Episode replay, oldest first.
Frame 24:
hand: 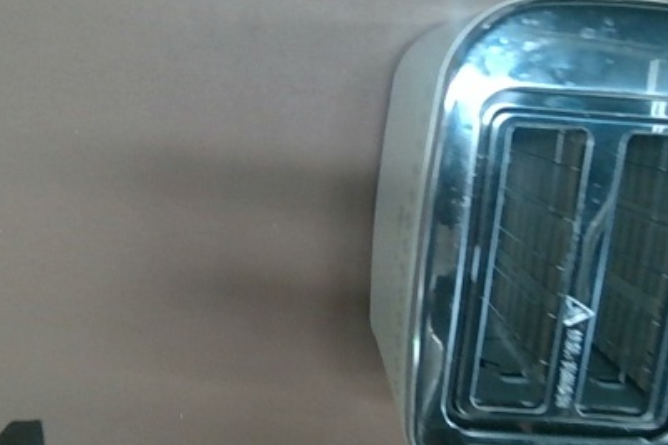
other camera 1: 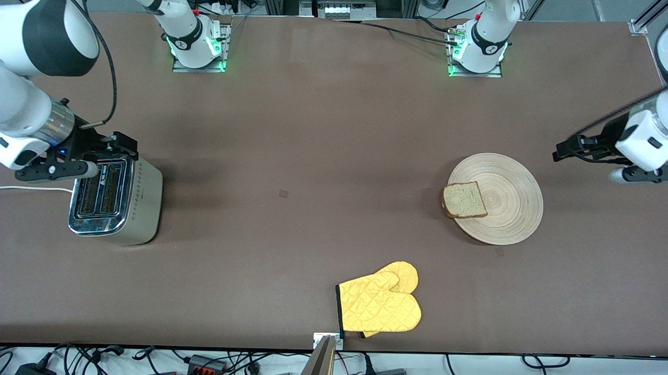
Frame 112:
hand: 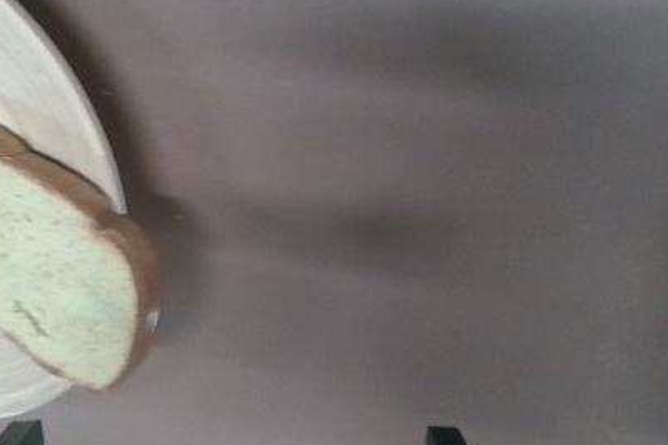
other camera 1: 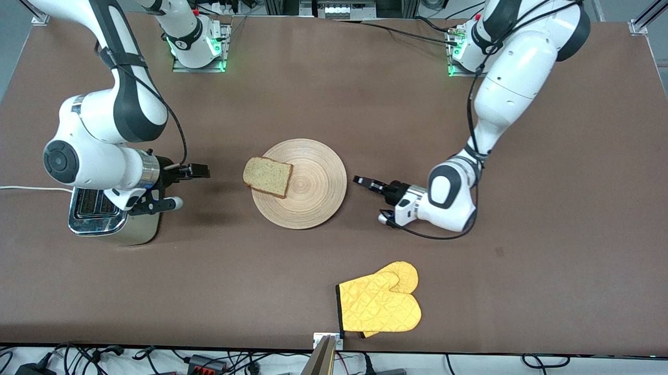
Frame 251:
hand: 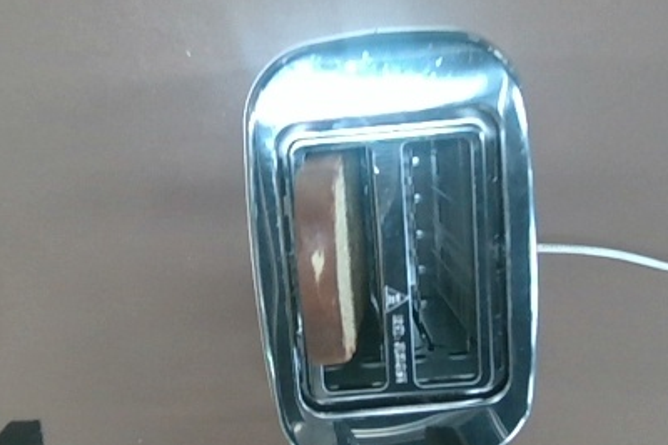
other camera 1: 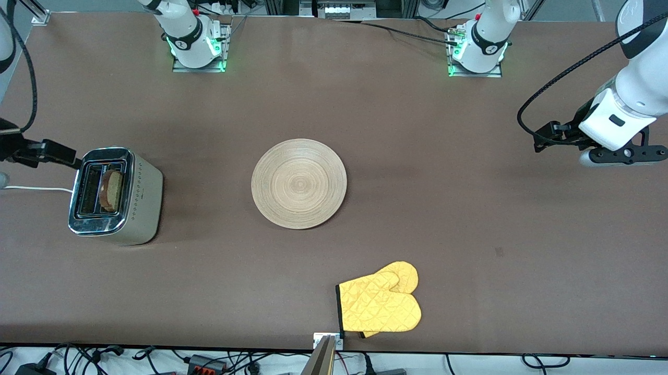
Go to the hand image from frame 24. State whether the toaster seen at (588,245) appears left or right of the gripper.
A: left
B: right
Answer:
B
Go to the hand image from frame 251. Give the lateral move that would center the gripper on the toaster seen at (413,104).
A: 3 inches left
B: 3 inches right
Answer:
B
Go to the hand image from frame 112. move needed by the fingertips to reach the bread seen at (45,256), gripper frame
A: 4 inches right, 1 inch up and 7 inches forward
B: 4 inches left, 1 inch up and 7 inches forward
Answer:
B
